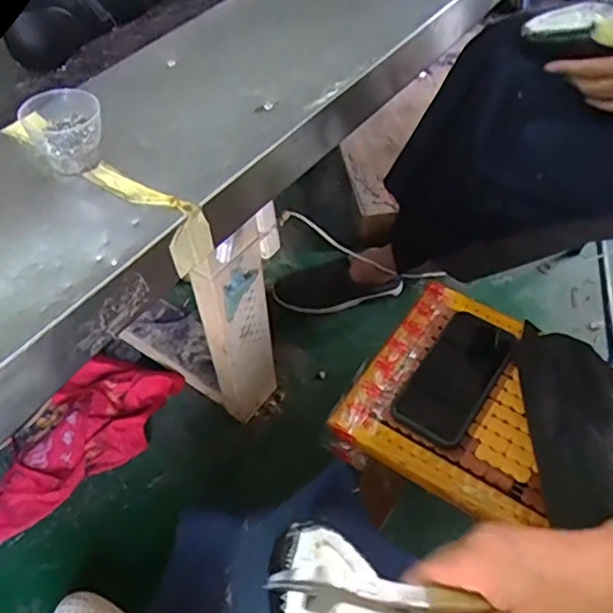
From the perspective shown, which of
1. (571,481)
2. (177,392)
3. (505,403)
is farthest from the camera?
(177,392)

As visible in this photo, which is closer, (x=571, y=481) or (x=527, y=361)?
(x=571, y=481)

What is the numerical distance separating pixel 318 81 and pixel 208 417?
2.425 ft

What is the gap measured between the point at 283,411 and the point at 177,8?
73.0 cm

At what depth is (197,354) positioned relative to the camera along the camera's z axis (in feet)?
3.789

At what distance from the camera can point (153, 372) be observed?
1.164 metres

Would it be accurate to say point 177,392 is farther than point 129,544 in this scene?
Yes

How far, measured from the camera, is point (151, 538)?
3.374 ft

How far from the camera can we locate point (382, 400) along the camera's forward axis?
25.88 inches

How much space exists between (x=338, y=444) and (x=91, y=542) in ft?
1.979

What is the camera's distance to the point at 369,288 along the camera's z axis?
1301 millimetres

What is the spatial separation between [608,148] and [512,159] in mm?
125

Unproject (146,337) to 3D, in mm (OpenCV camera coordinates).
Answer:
(-312, 60, 1181)

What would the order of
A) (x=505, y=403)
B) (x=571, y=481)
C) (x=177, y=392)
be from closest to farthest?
(x=571, y=481) → (x=505, y=403) → (x=177, y=392)

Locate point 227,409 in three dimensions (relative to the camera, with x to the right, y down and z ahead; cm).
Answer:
(-14.6, 19.1, 111.6)

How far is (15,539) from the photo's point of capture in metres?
1.047

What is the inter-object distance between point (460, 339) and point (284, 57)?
2.610 feet

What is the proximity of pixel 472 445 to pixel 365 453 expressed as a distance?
0.367ft

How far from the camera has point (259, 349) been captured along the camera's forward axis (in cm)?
102.6

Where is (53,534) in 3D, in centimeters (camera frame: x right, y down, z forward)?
(-43.9, 39.6, 105.1)

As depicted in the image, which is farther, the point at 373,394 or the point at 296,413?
the point at 296,413

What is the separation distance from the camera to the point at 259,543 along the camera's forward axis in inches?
21.24

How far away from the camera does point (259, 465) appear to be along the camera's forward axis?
1166mm
